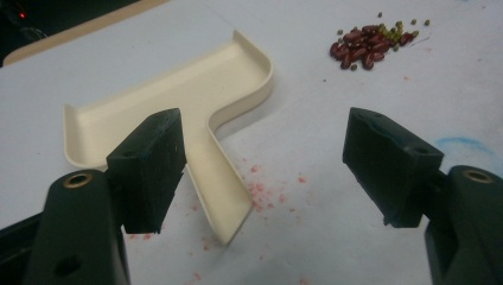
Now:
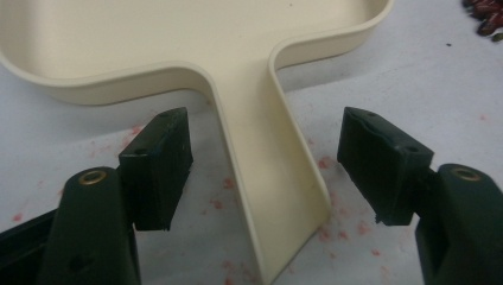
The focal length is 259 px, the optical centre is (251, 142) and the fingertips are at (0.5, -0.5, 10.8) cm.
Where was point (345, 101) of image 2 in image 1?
[264, 131]
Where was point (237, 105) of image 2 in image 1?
[198, 152]
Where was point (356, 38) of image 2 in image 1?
[262, 93]
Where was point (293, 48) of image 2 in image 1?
[221, 111]
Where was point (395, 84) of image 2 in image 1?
[293, 113]
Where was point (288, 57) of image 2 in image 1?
[221, 117]
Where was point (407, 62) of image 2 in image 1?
[299, 98]
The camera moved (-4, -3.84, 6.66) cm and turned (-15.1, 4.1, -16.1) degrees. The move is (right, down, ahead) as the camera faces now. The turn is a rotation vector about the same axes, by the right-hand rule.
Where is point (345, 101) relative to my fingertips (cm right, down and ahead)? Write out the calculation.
Same point in image 1: (264, 131)
Lens distortion: small
With the camera's turn undone = (264, 131) rotated by (15.1, -4.1, 16.1) degrees = (258, 63)
Shift in x = 258 - 345 = -87 px
Pixels from centre = 258 - 251 = 7 px
Depth = (focal length * move right - pixels from centre * move ahead) / shift = (259 * (-4) - 7 * 6.66) / (-87) = (-1036 - 46.62) / (-87) = -1082.62 / (-87) = 12.4 cm
Right of the camera = (x - centre x) * depth / focal length = (345 - 251) * 12.4 / 259 = 4.5 cm
Down from the camera = (y - centre y) * depth / focal length = (101 - 142) * 12.4 / 259 = -2.0 cm
Offset = (right, down, depth) - fingertips = (4.5, -2.0, 12.4) - (0.5, -0.5, 10.8) = (4.0, -1.5, 1.6) cm
Between the fingers? no
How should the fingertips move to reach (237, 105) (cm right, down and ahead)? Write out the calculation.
Same point in image 1: (198, 152)
Lens distortion: small
With the camera's turn undone = (198, 152) rotated by (15.1, -4.1, 16.1) degrees = (186, 64)
Shift in x = 186 - 237 = -51 px
Pixels from centre = 186 - 251 = -65 px
Depth = (focal length * move right - pixels from centre * move ahead) / shift = (259 * (-4) - (-65) * 6.66) / (-51) = (-1036 - (-432.9)) / (-51) = -603.1 / (-51) = 11.8 cm
Right of the camera = (x - centre x) * depth / focal length = (237 - 251) * 11.8 / 259 = -0.6 cm
Down from the camera = (y - centre y) * depth / focal length = (105 - 142) * 11.8 / 259 = -1.7 cm
Offset = (right, down, depth) - fingertips = (-0.6, -1.7, 11.8) - (0.5, -0.5, 10.8) = (-1.1, -1.2, 1.0) cm
Between the fingers? maybe
